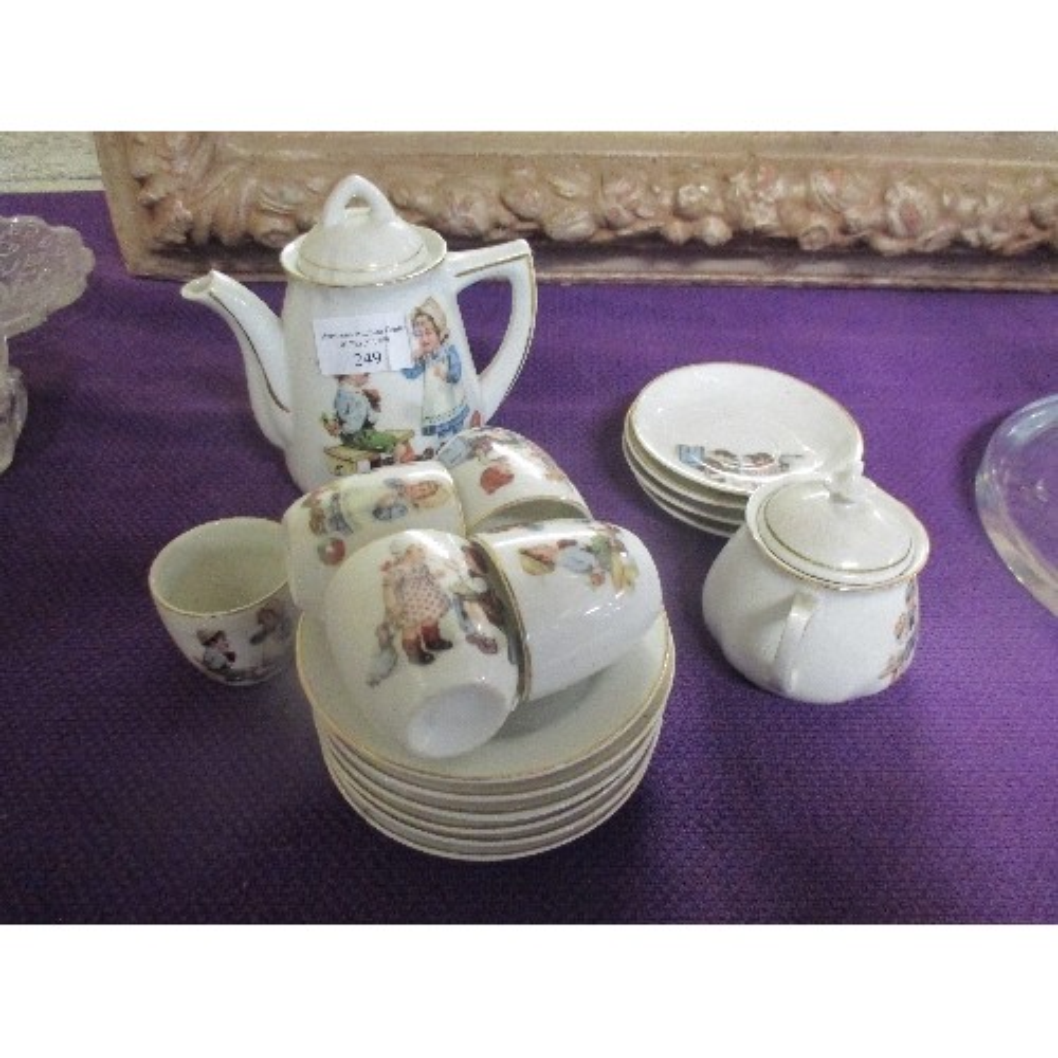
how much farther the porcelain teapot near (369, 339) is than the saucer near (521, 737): 96 millimeters.
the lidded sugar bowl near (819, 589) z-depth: 467 millimeters.
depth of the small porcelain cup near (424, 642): 400 millimeters.
